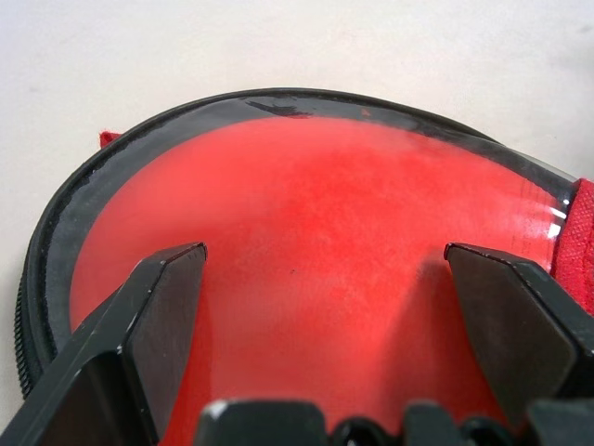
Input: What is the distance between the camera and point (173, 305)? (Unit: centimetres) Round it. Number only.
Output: 8
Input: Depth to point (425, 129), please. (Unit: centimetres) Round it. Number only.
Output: 15
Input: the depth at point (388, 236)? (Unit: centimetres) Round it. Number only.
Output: 12
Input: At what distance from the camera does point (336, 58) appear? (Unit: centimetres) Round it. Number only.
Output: 24
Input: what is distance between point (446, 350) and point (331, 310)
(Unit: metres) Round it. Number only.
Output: 0.03
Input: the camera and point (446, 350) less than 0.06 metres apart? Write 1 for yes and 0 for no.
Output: 0
